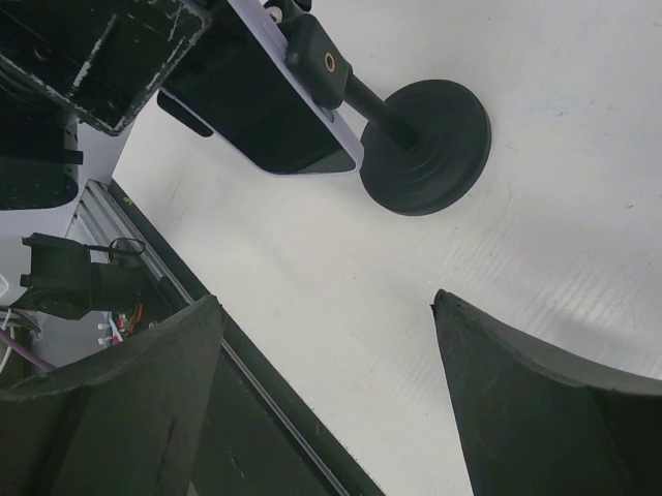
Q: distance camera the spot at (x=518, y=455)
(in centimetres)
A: ~8.3 cm.
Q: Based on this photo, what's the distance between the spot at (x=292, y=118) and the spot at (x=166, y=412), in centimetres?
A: ~13.7 cm.
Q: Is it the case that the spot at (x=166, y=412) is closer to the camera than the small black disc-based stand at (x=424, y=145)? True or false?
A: True.
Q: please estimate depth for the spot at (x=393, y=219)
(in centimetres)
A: ~34.0 cm.
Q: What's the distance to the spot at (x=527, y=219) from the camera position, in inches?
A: ~10.9 in.
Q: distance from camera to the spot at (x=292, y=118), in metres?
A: ~0.186 m.
